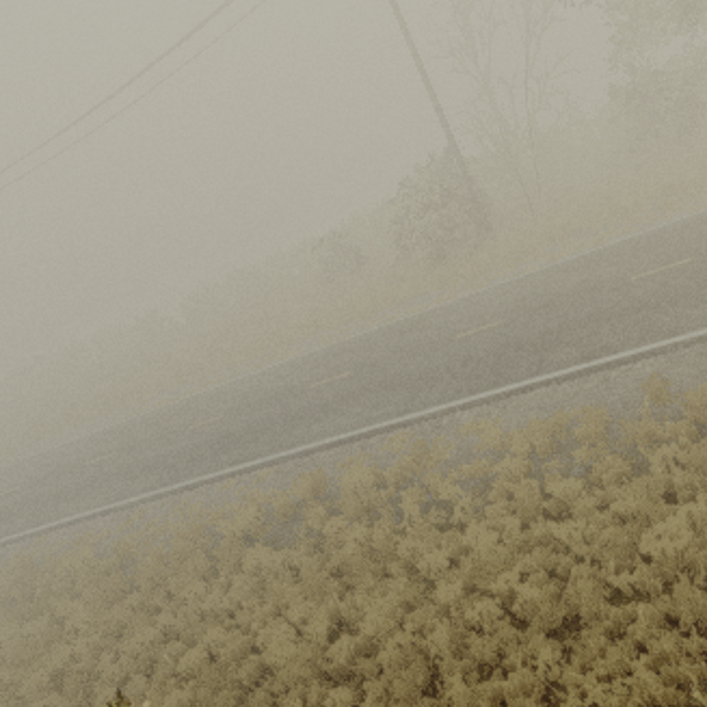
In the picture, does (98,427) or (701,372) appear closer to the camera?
(701,372)

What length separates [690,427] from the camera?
34.5ft

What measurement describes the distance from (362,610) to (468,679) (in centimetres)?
267

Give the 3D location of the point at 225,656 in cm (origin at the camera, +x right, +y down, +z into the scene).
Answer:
(-211, 519, 1194)

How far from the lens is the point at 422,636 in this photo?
9999 mm

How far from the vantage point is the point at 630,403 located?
40.3 ft

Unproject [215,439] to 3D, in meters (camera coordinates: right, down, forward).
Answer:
(-4.00, 2.68, 21.63)

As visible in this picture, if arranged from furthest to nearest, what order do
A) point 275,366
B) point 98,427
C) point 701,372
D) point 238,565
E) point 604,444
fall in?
1. point 98,427
2. point 275,366
3. point 238,565
4. point 701,372
5. point 604,444

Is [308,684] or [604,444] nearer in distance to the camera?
[308,684]

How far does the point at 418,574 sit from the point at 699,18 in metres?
19.0

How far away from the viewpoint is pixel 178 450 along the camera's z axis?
22.5m

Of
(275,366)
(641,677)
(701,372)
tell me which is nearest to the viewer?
(641,677)

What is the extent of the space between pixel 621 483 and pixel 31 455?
2871cm

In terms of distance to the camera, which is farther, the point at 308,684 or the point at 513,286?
the point at 513,286

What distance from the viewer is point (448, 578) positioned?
1058 cm

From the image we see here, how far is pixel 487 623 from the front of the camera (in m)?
9.32

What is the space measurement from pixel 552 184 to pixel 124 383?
22.3 meters

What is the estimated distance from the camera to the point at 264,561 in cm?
1346

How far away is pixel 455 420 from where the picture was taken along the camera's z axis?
15.3 metres
